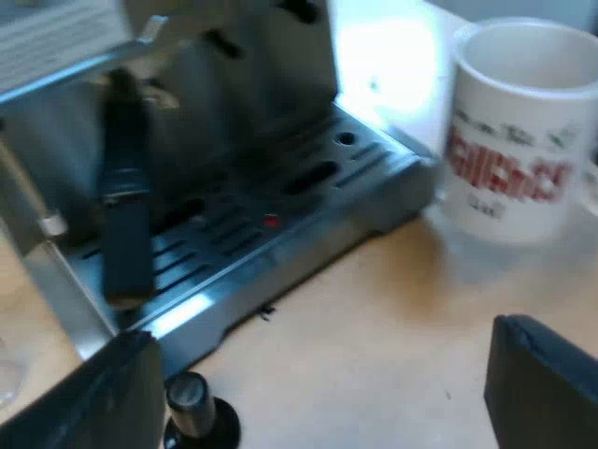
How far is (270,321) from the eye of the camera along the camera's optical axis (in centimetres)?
43.6

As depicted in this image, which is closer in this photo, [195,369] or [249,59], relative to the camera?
[195,369]

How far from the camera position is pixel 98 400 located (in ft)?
0.289

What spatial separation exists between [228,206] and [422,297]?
0.170m

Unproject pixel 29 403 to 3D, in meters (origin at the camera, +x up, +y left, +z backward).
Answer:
(-0.114, 0.192, -0.395)

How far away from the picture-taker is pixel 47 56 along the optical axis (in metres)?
0.238

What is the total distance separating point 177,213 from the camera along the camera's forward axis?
44.1 centimetres

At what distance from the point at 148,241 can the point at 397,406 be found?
0.230m

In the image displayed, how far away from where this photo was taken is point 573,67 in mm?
322

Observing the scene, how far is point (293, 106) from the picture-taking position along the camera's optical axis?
0.512 meters

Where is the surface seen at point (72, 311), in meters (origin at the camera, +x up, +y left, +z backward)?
(-0.048, 0.156, -0.380)

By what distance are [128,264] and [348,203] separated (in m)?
0.243

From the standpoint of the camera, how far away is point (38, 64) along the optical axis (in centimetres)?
23.8

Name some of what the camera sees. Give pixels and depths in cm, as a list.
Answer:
- white mug (523, 131): 29.1 cm
- steel espresso machine (234, 84): 45.5 cm
- black knob (192, 416): 32.3 cm

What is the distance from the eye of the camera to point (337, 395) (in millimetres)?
396

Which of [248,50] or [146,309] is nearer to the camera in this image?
[146,309]

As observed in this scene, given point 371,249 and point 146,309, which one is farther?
point 371,249

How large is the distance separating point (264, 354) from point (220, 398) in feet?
0.144
